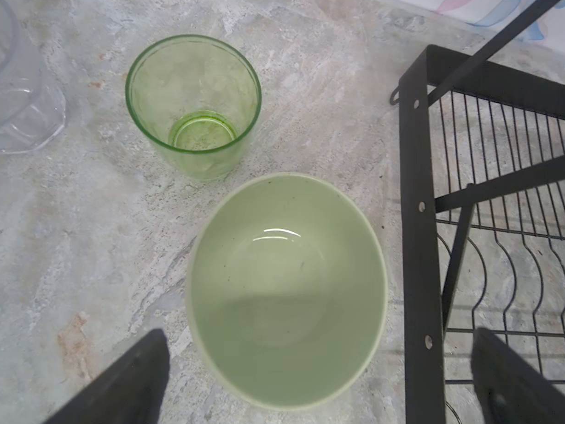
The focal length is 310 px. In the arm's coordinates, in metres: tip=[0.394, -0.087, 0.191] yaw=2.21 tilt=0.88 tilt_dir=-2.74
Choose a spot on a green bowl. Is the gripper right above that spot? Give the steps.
Green bowl: at (289, 291)
Where the gripper would land: (259, 318)
Offset right in the image ≈ 0.018 m
Offset up in the image ≈ 0.019 m
Image right, in the arm's axes = (cos(yaw), sin(yaw)) = (cos(2.21), sin(2.21)) = (-0.597, 0.803)
Image up, in the arm's axes = (-sin(yaw), cos(yaw)) = (-0.803, -0.597)
Move = offset right × image right + offset up × image up = 0.018 × (-0.597, 0.803) + 0.019 × (-0.803, -0.597) = (-0.026, 0.003) m
Target = tip + move = (0.394, -0.087) + (-0.026, 0.003) = (0.368, -0.084) m
Length of the move = √((-0.026)² + 0.003²) = 0.026 m
Lined up (within 0.02 m)? 0.026 ≥ 0.02, so no
